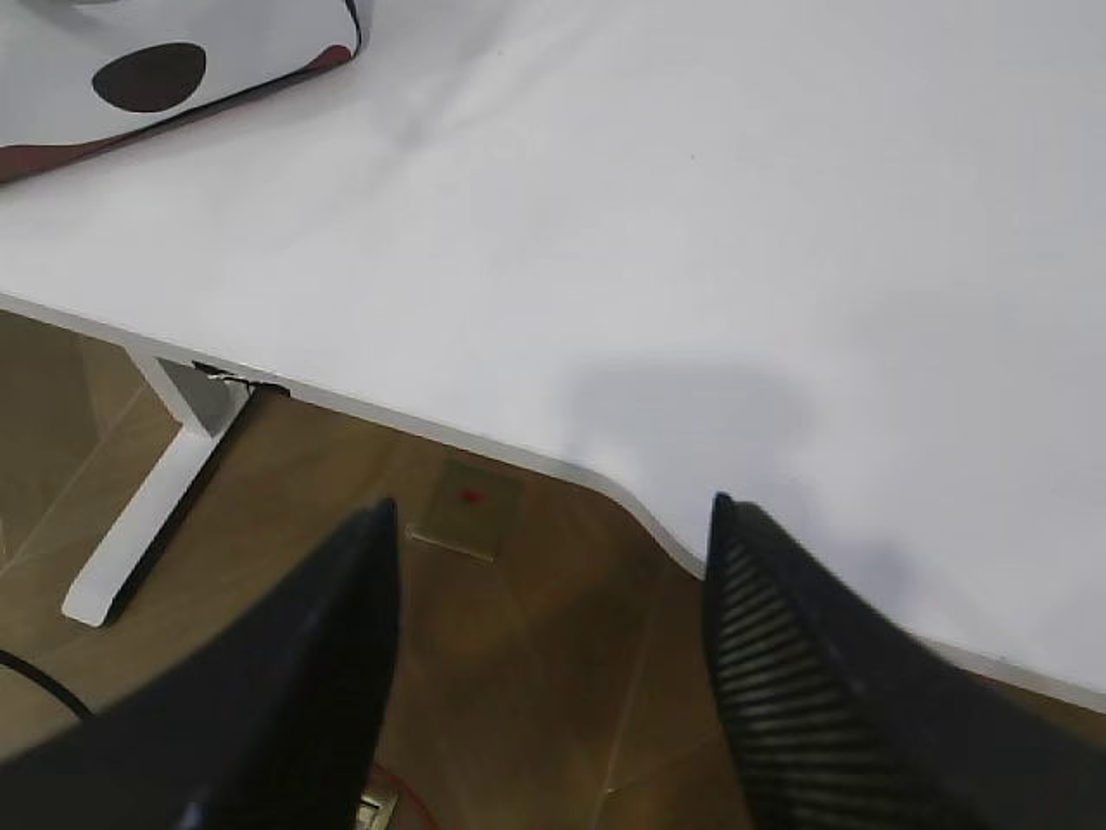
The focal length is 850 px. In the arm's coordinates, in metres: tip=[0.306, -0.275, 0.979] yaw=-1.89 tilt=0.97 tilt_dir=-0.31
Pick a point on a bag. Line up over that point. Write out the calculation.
Bag: at (94, 70)
Where the gripper would land: (546, 755)
Offset right in the picture ~ -0.223 m
Offset up in the picture ~ 0.318 m
Picture right, in the arm's axes = (cos(yaw), sin(yaw)) = (cos(-1.89), sin(-1.89)) = (-0.314, -0.949)
Picture up, in the arm's axes = (-sin(yaw), cos(yaw)) = (0.949, -0.314)
Move = offset right * picture right + offset up * picture up = -0.223 * (-0.314, -0.949) + 0.318 * (0.949, -0.314) = (0.372, 0.112) m
Goal = tip + move = (0.306, -0.275) + (0.372, 0.112) = (0.678, -0.163) m
Distance to move = sqrt(0.372**2 + 0.112**2) = 0.388 m
Lined up before the move (within 0.02 m)? 0.388 >= 0.02, so no
